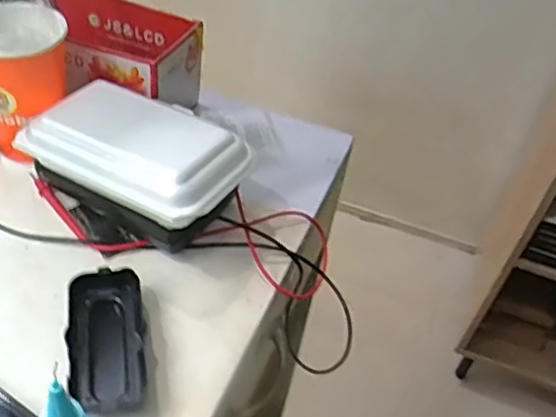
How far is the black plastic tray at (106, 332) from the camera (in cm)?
44.1
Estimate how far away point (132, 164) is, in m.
0.48
